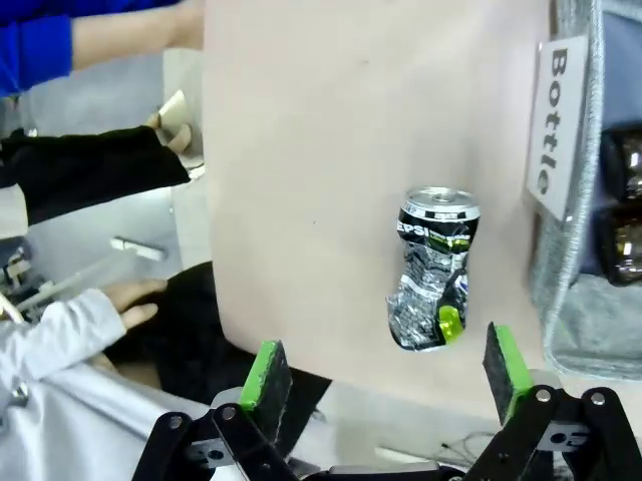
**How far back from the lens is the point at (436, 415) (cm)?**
138.5

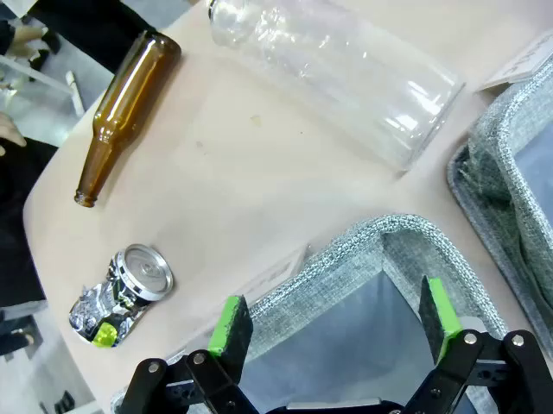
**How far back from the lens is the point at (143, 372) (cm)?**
8.7

